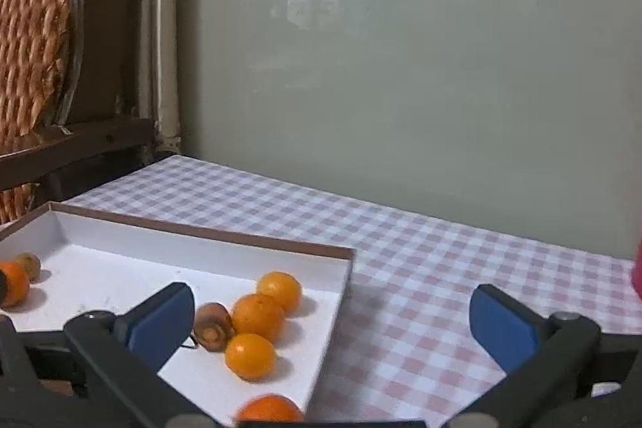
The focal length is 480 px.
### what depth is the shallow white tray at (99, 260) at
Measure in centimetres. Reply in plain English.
The shallow white tray at (99, 260) has a depth from the camera of 42.5 cm.

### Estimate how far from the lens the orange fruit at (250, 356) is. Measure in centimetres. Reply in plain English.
The range from the camera to the orange fruit at (250, 356) is 29.4 cm.

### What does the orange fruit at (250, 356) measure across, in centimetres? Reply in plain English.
A grasp on the orange fruit at (250, 356) requires a jaw opening of about 3.3 cm.

